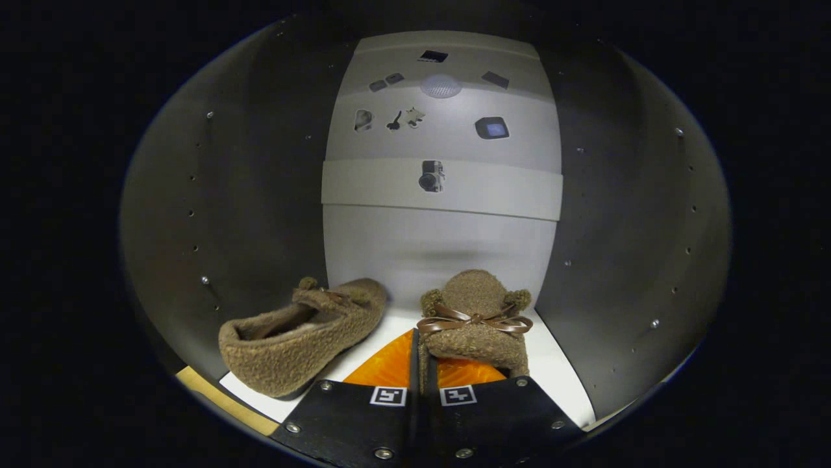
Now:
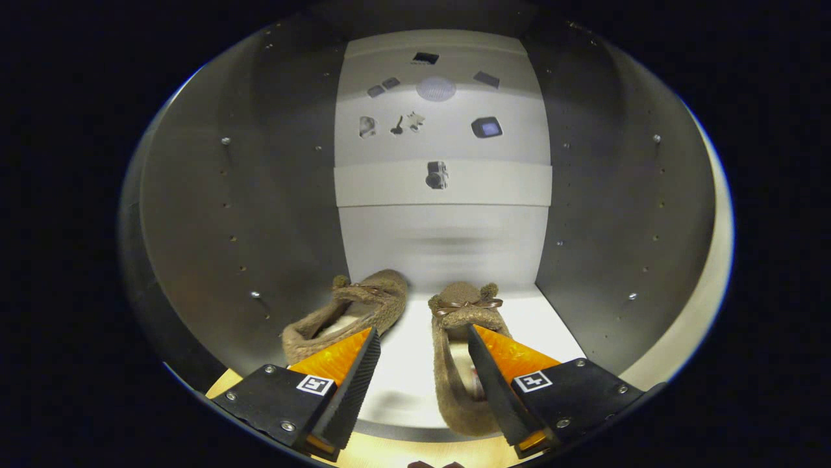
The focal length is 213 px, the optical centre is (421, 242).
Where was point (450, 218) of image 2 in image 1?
[443, 226]
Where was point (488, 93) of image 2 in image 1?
[496, 93]
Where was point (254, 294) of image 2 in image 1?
[204, 279]
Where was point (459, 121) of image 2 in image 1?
[462, 120]
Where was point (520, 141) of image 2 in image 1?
[528, 145]
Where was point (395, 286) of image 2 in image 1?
[366, 297]
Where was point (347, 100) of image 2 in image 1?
[347, 94]
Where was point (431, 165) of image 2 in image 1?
[426, 164]
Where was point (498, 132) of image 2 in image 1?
[505, 134]
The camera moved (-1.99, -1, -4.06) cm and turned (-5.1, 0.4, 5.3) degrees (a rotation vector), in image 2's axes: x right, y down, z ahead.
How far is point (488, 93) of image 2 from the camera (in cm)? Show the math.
Match in image 1: (496, 93)
Lens distortion: too large to triangulate
Depth by eye ≈ 23.9 cm
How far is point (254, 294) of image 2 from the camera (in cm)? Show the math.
Match in image 1: (204, 279)
Lens distortion: too large to triangulate
Depth by eye ≈ 14.4 cm
